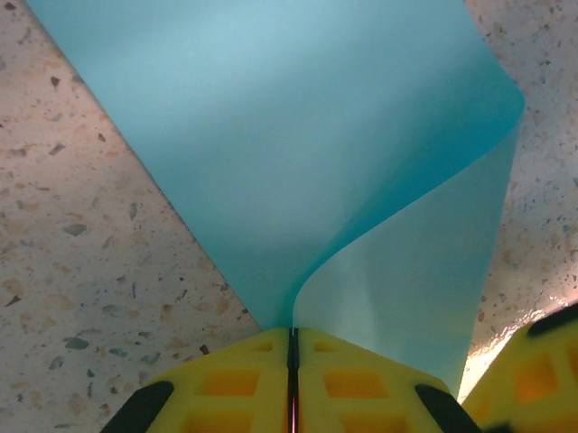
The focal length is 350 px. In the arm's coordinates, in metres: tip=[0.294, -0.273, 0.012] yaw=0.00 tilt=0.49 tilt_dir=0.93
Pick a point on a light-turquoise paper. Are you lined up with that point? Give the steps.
Light-turquoise paper: at (328, 140)
Going straight down, the gripper lands at: (291, 342)
Error right in the image ~ 0.010 m
Error up in the image ~ 0.054 m
Image right, in the arm's axes = (cos(yaw), sin(yaw)) = (cos(0.00), sin(0.00)) = (1.000, 0.000)
Image up, in the arm's axes = (-sin(yaw), cos(yaw)) = (0.000, 1.000)
Move = error right * image right + error up * image up = 0.010 * (1.000, 0.000) + 0.054 * (0.000, 1.000) = (0.010, 0.054) m
Goal = tip + move = (0.294, -0.273) + (0.010, 0.054) = (0.304, -0.219) m
Length of the move = sqrt(0.010**2 + 0.054**2) = 0.055 m
Lined up (within 0.02 m)? 0.055 >= 0.02, so no
